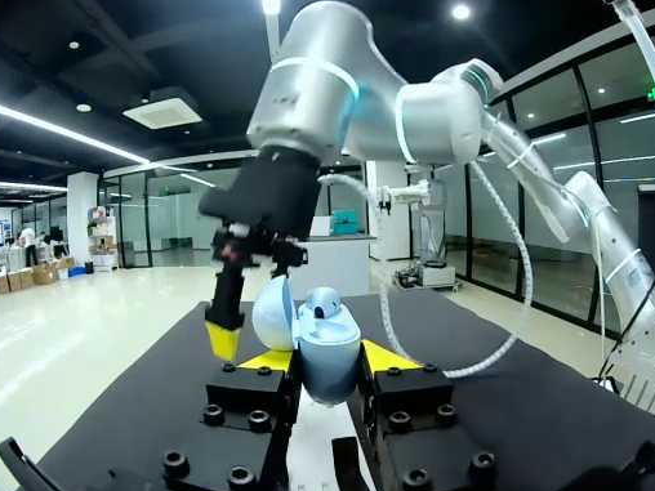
Seen from the camera, point x=543, y=326 lies at a depth of 1.6 meters.
The pale blue earbud case located at x=330, y=358 and point x=415, y=321 sit about 0.5 meters from each other.
The pale blue earbud case located at x=330, y=358 lies at roughly 0.1 meters from the camera.
Of point x=476, y=210 and point x=516, y=209, nearest the camera position is point x=516, y=209.
From the viewpoint of this photo, point x=166, y=159 is 4.8 meters away.
The camera depth at point x=415, y=321 is 0.5 meters.
Straight-line distance, point x=476, y=210 to point x=199, y=115: 4.1 meters.
